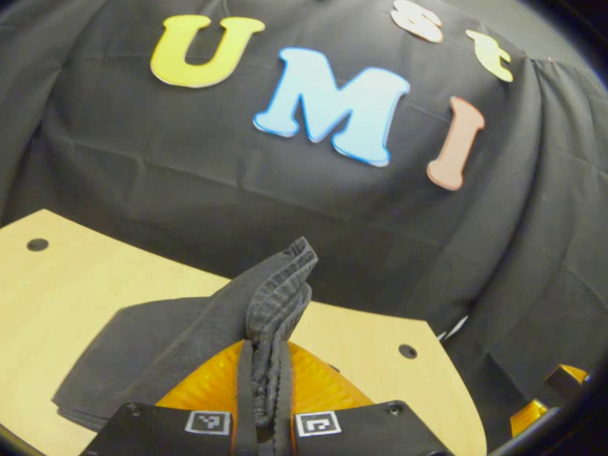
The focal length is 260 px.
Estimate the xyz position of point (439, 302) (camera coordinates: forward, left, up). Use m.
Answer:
(0.816, -0.519, -0.310)

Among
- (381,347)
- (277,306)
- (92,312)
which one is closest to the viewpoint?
(277,306)

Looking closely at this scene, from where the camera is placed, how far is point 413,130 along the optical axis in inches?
25.18

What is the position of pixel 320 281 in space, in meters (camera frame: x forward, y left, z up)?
(0.765, -0.055, -0.185)

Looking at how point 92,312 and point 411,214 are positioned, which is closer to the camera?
point 92,312

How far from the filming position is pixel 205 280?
512 mm

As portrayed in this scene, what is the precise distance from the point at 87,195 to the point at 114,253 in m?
0.434

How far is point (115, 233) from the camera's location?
708 mm

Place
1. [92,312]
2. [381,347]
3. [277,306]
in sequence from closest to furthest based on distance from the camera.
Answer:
1. [277,306]
2. [92,312]
3. [381,347]

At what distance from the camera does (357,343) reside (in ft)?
1.741

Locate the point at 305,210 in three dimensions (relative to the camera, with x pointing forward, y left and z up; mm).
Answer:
(703, -5, 54)

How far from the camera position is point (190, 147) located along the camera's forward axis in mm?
631

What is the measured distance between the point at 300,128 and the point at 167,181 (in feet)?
1.388

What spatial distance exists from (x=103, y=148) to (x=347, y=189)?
0.798m

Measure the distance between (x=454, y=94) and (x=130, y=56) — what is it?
1.075m

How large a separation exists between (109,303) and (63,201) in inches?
28.82

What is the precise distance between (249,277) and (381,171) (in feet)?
1.903

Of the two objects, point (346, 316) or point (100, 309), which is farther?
point (346, 316)

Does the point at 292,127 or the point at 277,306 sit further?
the point at 292,127

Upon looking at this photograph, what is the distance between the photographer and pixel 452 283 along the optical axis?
78.9cm

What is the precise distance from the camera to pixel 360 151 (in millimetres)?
661

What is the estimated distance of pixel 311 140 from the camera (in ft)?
2.140

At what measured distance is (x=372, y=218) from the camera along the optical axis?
0.711 meters
